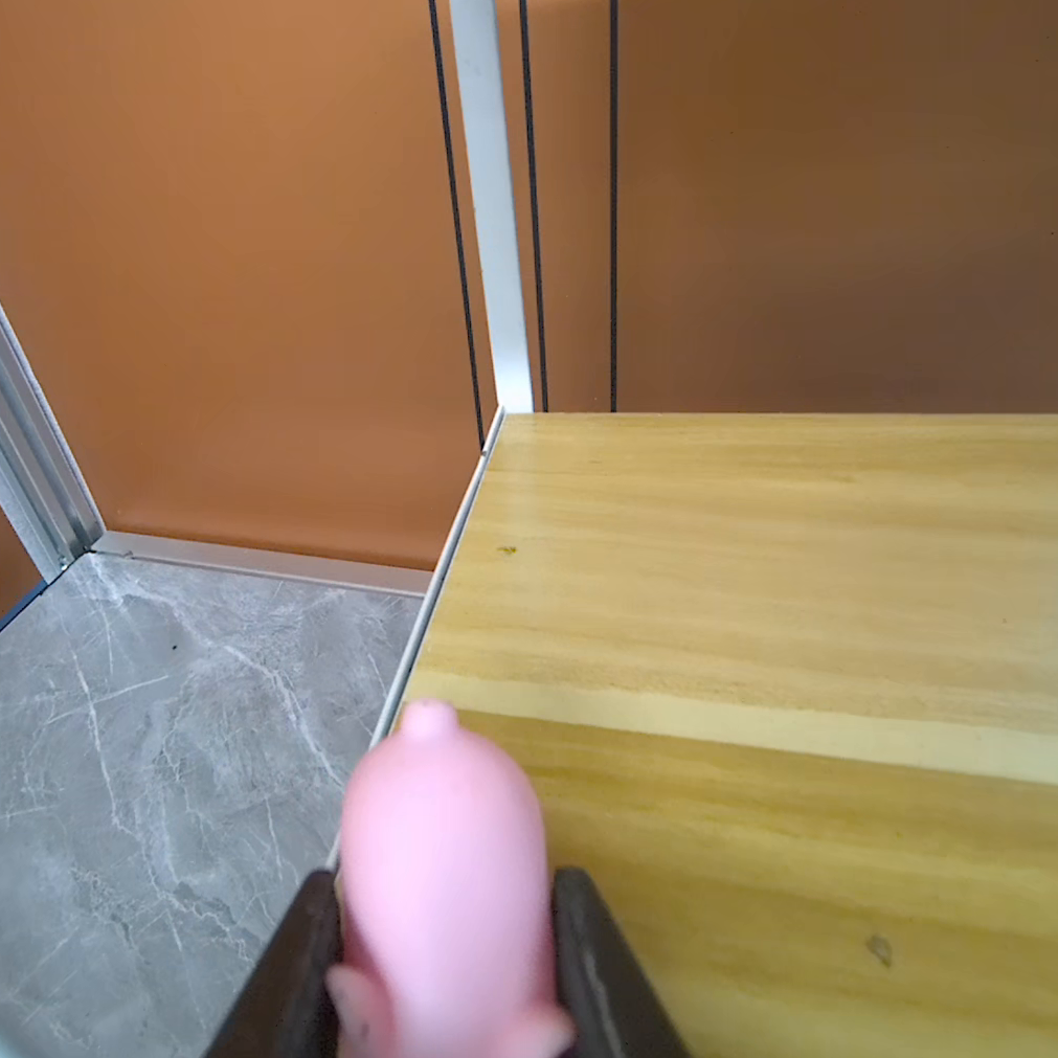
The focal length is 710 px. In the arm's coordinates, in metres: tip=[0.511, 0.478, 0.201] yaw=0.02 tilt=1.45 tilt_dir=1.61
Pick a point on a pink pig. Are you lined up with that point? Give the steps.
Pink pig: pixel (459, 1030)
Spot straight below the gripper: (437, 902)
Offset right in the image ≈ 0.004 m
Offset up in the image ≈ -0.018 m
Image right, in the arm's axes = (cos(yaw), sin(yaw)) = (cos(0.02), sin(0.02)) = (1.000, 0.020)
Image up, in the arm's axes = (-sin(yaw), cos(yaw)) = (-0.020, 1.000)
Move = offset right · image right + offset up · image up = 0.004 · (1.000, 0.020) + (-0.018) · (-0.020, 1.000) = (0.004, -0.018) m
Goal = tip + move = (0.511, 0.478) + (0.004, -0.018) = (0.515, 0.460) m
Length of the move = √(0.004² + (-0.018)²) = 0.018 m
Lined up (within 0.02 m)? 0.018 < 0.02, so yes
